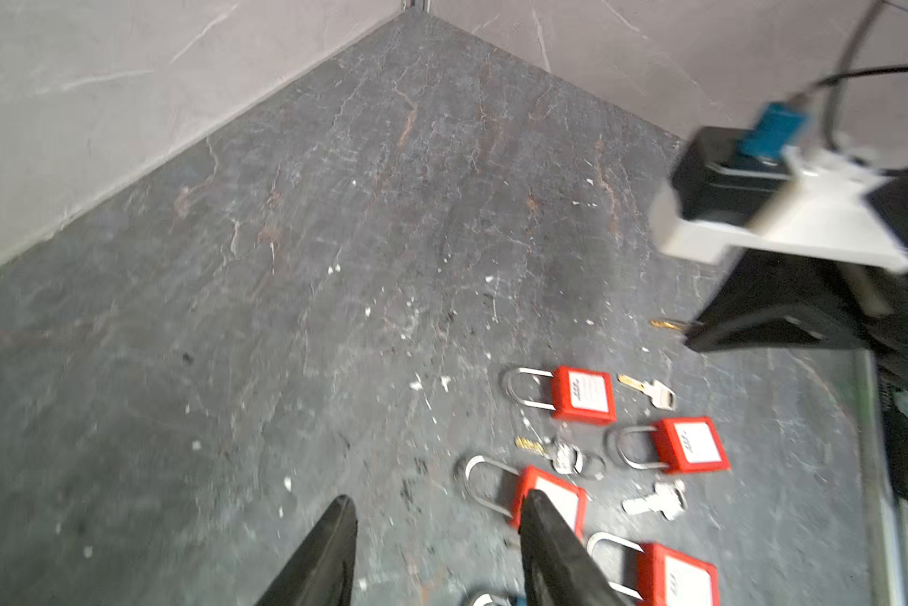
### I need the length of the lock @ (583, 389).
approx. 9.0 cm

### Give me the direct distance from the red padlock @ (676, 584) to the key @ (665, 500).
approx. 5.7 cm

